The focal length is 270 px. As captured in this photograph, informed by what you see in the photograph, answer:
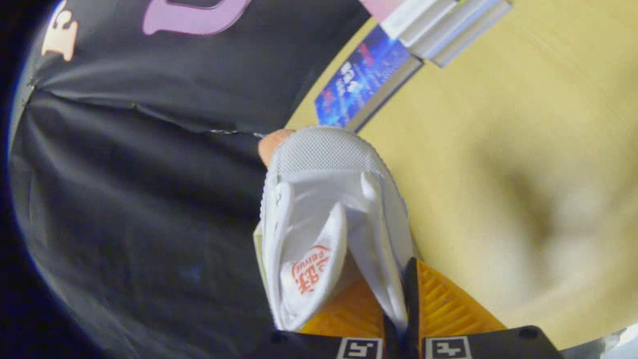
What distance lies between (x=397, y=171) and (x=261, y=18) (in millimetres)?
587

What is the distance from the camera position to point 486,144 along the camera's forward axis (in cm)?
27.1

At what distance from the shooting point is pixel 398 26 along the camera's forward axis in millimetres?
303

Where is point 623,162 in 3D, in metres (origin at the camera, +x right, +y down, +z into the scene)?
(0.284, -0.013, 0.126)

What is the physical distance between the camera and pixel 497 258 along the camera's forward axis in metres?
0.242

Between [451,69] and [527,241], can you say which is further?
[451,69]

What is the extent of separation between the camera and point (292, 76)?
0.792m

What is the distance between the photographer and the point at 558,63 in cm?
18.6

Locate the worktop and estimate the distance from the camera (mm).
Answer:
[609,171], 142 mm

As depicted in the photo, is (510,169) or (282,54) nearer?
(510,169)

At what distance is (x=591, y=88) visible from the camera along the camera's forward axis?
0.505ft

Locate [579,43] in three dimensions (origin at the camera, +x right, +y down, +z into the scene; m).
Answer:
(0.286, -0.190, 0.156)

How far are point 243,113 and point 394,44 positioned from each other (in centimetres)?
64.8

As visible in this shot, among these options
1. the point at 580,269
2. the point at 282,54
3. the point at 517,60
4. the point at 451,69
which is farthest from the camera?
the point at 282,54

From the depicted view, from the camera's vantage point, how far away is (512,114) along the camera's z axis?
0.792 feet

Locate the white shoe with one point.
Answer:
(329, 220)

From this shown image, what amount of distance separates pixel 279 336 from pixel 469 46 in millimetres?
426

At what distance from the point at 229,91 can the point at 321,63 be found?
1.047 feet

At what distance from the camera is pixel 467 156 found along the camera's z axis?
293 mm
